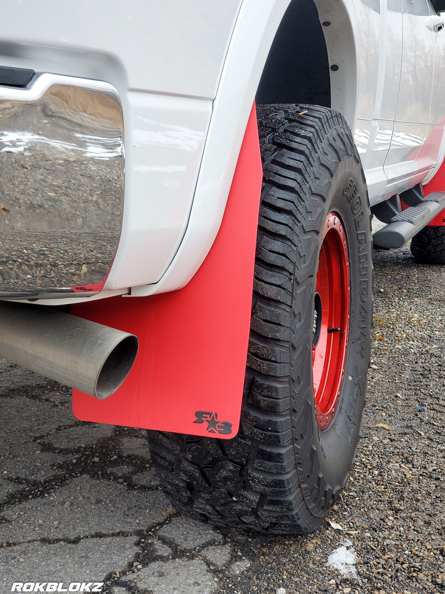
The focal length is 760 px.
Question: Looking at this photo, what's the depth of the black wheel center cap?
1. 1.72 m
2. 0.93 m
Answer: 1

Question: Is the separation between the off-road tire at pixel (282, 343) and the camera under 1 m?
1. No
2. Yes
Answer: 1

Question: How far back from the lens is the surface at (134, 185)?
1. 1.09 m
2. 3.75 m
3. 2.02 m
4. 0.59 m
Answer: 1

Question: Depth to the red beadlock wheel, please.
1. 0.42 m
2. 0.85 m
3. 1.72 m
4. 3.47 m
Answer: 3

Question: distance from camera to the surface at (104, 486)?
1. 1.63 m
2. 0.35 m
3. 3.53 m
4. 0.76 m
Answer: 1

